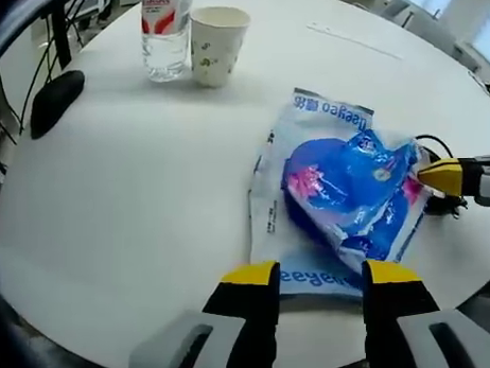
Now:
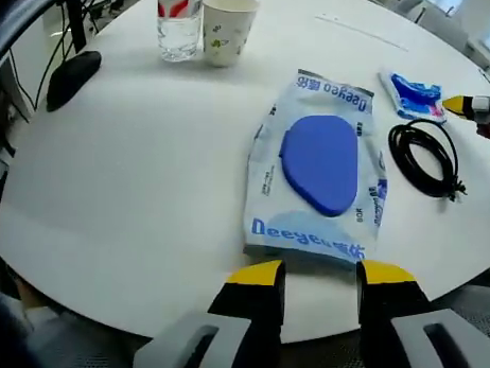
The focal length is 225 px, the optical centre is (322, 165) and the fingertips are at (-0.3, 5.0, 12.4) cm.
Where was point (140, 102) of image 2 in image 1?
[127, 129]
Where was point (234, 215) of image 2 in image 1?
[239, 255]
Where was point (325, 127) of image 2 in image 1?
[326, 152]
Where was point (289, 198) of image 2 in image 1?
[295, 236]
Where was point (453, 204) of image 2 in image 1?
[455, 220]
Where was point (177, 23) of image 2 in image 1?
[163, 40]
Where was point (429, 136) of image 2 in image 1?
[431, 152]
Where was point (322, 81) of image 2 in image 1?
[320, 100]
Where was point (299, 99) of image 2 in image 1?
[297, 121]
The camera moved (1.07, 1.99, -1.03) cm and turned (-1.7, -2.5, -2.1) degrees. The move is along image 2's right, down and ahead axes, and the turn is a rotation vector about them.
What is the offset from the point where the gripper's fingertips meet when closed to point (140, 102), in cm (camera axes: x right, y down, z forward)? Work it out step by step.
Match in image 1: (127, 129)
Lens distortion: too large to triangulate
Depth: about 16.9 cm
Right of the camera: about -18.8 cm
Down from the camera: about -6.5 cm
Offset = (right, down, depth) - fingertips = (-18.8, -6.5, 16.9) - (-0.3, 5.0, 12.4) = (-18.5, -11.5, 4.5) cm
Would closing now pinch that exact spot? no
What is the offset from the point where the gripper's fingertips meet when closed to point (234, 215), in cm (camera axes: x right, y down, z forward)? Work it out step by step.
Match in image 1: (239, 255)
Lens distortion: too large to triangulate
Depth: about 15.4 cm
Right of the camera: about -6.5 cm
Down from the camera: about 3.7 cm
Offset = (right, down, depth) - fingertips = (-6.5, 3.7, 15.4) - (-0.3, 5.0, 12.4) = (-6.2, -1.3, 3.0) cm
Would closing now pinch that exact spot? no
